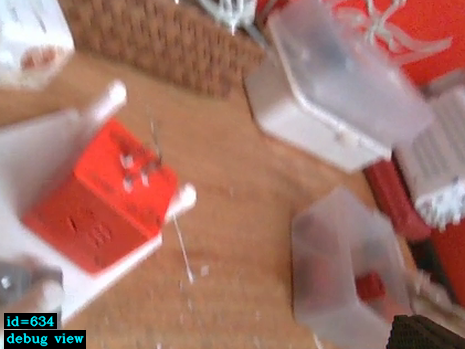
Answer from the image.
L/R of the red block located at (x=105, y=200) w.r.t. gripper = Left
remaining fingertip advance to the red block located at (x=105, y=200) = 5.0 in
